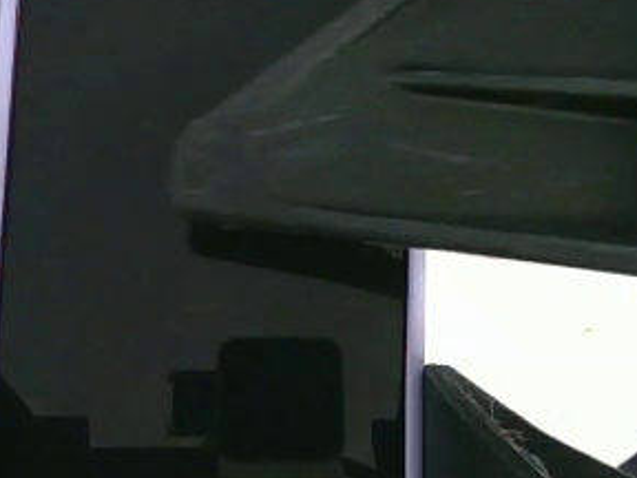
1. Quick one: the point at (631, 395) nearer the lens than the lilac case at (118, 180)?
No.
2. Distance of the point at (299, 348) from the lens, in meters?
0.140 meters.
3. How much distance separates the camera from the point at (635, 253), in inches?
5.0 inches.
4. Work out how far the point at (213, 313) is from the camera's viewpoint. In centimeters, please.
14.0 centimeters.
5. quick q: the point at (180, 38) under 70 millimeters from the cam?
No.
